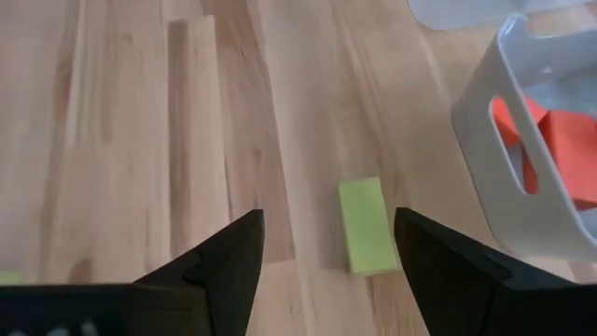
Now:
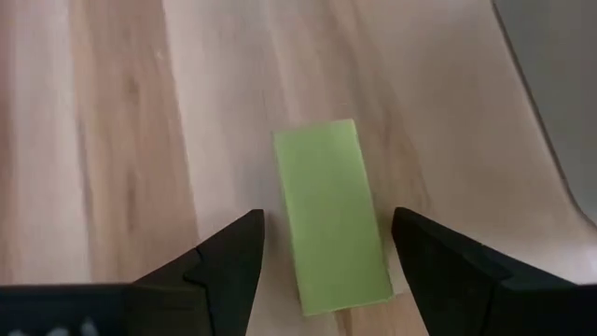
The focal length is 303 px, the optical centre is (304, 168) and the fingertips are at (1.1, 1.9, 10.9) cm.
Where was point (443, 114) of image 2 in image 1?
[426, 178]
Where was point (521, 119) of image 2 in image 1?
[467, 188]
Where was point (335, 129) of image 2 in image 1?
[368, 184]
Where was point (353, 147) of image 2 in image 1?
[378, 196]
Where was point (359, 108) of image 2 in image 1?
[381, 169]
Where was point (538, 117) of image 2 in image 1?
[475, 188]
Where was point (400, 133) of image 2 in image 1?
[403, 186]
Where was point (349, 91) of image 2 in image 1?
[376, 160]
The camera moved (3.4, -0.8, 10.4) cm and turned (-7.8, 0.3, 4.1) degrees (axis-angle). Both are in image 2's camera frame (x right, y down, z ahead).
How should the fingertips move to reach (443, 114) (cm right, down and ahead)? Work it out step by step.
Match in image 1: (426, 178)
Lens distortion: small
Corrected for the turn = (426, 178) rotated by (7.8, -0.3, -4.1) degrees = (424, 128)
Parallax in x = 424 - 443 = -19 px
Pixels from centre = 424 - 304 = 120 px
Depth = (focal length · move right - pixels from centre · move ahead) / parallax = (303 · 3.4 - 120 · 10.4) / (-19) = (1030.2 - 1248) / (-19) = -217.8 / (-19) = 11.5 cm
Right of the camera = (x - centre x) · depth / focal length = (443 - 304) · 11.5 / 303 = 5.3 cm
Down from the camera = (y - centre y) · depth / focal length = (114 - 168) · 11.5 / 303 = -2.0 cm
Offset = (right, down, depth) - fingertips = (5.3, -2.0, 11.5) - (1.1, 1.9, 10.9) = (4.2, -3.9, 0.6) cm
Between the fingers? no
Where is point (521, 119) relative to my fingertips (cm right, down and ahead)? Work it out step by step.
Match in image 1: (467, 188)
Lens distortion: small
Corrected for the turn = (467, 188) rotated by (7.8, -0.3, -4.1) degrees = (465, 135)
Parallax in x = 465 - 521 = -56 px
Pixels from centre = 465 - 304 = 161 px
Depth = (focal length · move right - pixels from centre · move ahead) / parallax = (303 · 3.4 - 161 · 10.4) / (-56) = (1030.2 - 1674.4) / (-56) = -644.2 / (-56) = 11.5 cm
Right of the camera = (x - centre x) · depth / focal length = (521 - 304) · 11.5 / 303 = 8.2 cm
Down from the camera = (y - centre y) · depth / focal length = (119 - 168) · 11.5 / 303 = -1.9 cm
Offset = (right, down, depth) - fingertips = (8.2, -1.9, 11.5) - (1.1, 1.9, 10.9) = (7.1, -3.8, 0.6) cm
Between the fingers? no
